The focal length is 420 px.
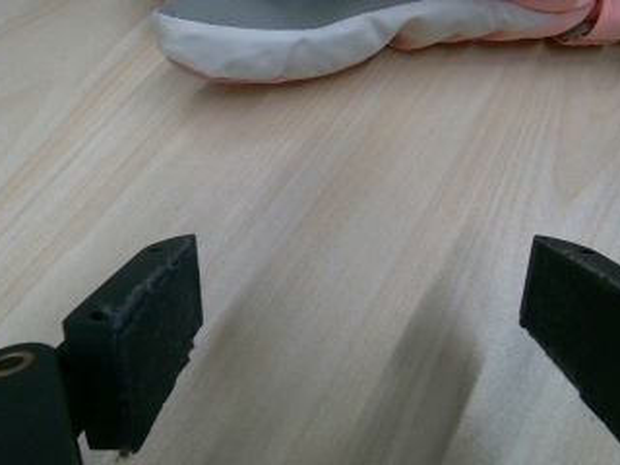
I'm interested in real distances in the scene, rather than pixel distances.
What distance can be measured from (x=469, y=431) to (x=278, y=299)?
6.1cm

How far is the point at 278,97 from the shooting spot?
0.15 meters

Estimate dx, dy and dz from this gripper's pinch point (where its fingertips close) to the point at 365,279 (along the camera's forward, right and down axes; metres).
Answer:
(0.008, 0.002, 0.006)

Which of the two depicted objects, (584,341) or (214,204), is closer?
(584,341)

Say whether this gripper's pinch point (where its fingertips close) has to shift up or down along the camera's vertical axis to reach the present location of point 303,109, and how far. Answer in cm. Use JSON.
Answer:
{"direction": "up", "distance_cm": 5.0}

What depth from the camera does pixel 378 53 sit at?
0.15 m

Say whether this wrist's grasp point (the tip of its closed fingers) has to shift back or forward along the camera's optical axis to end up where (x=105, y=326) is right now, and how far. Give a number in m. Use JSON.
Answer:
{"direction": "back", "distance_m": 0.051}

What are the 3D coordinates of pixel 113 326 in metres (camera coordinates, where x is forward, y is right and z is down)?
(0.062, -0.029, 0.014)

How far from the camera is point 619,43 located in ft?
0.52

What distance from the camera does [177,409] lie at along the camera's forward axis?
10.8cm

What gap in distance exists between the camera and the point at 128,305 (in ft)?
0.22

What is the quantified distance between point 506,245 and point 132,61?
14.1 centimetres

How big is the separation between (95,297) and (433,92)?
0.13 metres

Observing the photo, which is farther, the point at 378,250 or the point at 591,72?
the point at 591,72

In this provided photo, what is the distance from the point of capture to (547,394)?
11.0 centimetres

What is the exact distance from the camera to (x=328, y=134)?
0.14 meters

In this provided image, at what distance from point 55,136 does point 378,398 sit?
0.420 ft

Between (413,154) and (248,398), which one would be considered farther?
(413,154)

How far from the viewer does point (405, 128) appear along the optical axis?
142 mm

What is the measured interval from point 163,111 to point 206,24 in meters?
0.04

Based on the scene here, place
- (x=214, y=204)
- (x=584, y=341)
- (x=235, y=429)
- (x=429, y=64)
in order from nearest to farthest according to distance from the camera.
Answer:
(x=584, y=341), (x=235, y=429), (x=214, y=204), (x=429, y=64)

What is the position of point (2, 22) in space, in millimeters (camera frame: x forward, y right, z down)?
(157, -112, -77)

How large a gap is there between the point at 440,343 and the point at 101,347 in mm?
86

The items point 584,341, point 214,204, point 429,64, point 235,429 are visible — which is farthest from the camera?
point 429,64

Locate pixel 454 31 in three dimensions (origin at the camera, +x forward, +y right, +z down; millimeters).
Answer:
(141, 49, -68)

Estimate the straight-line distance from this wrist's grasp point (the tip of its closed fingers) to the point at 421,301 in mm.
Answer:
23

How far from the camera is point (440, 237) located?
0.13 m
